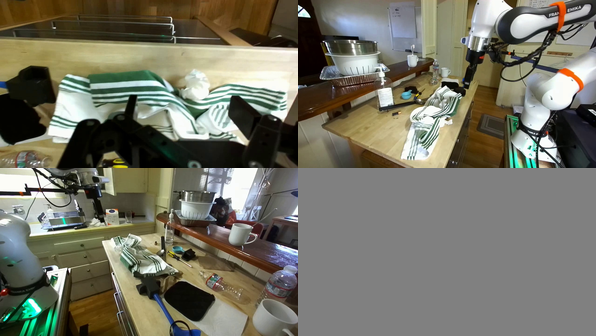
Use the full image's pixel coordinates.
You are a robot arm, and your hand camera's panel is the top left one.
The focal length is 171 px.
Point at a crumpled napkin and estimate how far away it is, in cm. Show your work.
Position in the image: (196, 85)
Opposite edges: (185, 82), (209, 91)
Size in the image = √((209 - 185)² + (91 - 82)²) = 26 px
Physical size ≈ 5.7 cm
Depth = focal length × physical size / size in the image = 171 × 5.7 / 26 = 37.5 cm
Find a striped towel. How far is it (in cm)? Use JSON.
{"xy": [130, 90], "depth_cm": 36.6}
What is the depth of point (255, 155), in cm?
7.4
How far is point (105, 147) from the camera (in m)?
0.114
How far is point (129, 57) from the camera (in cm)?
39.1
